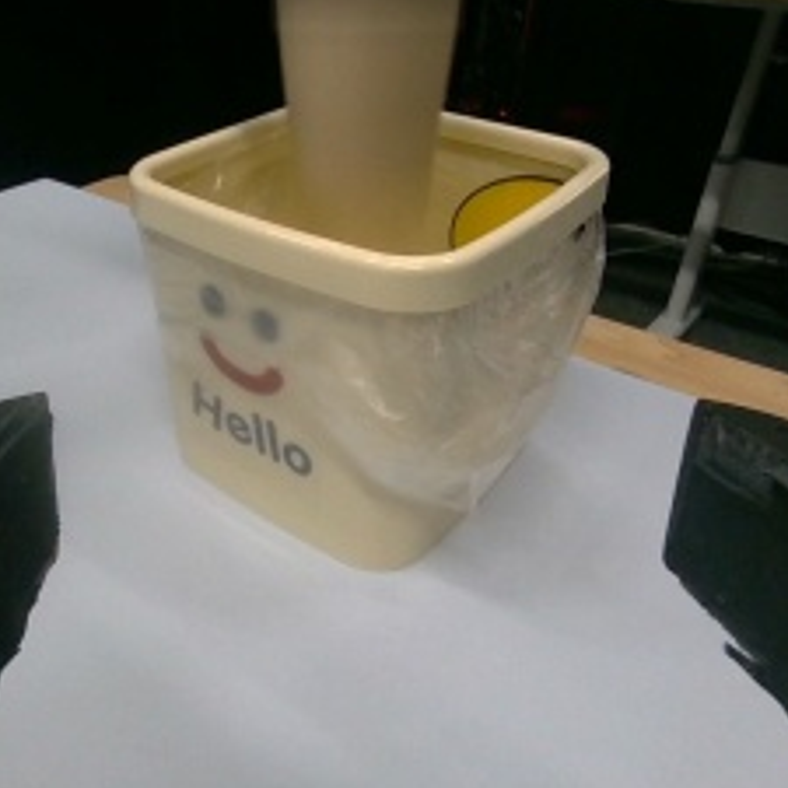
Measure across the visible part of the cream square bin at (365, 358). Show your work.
Physical size ≈ 17.0 cm
Opposite edges: (163, 338), (572, 346)
Apparent size = √((572 − 163)² + (346 − 338)²) = 409 px
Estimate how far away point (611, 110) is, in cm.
202.6
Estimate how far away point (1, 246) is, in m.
0.608
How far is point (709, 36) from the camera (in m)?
1.811
